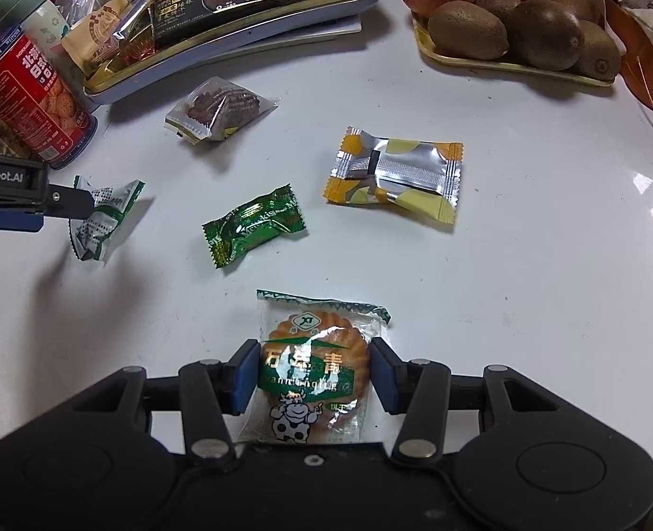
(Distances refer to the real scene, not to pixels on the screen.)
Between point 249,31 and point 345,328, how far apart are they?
255mm

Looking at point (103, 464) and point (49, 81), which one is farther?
point (49, 81)

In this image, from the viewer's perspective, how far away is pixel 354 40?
27.8cm

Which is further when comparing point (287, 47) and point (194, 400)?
point (287, 47)

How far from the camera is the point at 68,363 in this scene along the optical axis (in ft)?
0.649

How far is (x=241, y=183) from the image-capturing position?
229 millimetres

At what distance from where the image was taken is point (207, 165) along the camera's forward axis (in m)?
0.242

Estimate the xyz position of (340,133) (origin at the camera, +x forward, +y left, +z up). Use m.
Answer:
(0.232, -0.010, 0.091)

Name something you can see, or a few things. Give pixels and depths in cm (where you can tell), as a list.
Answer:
- fruit tray (515,67): 21.9 cm
- white table (520,282): 17.2 cm
- green candy (255,225): 19.5 cm
- clear dried-fruit packet (217,109)
- clear biscuit packet (314,367)
- yellow-silver packet (397,173): 19.1 cm

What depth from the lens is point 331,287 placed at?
0.622 feet

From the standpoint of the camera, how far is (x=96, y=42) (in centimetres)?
25.6

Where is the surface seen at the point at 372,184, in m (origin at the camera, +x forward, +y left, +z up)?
(0.194, -0.026, 0.045)

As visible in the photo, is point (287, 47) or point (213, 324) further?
point (287, 47)

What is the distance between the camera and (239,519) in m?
0.040

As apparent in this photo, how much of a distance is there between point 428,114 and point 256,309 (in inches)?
6.93

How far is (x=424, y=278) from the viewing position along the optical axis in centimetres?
18.3

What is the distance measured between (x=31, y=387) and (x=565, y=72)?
500 millimetres

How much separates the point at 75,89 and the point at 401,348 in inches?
16.09
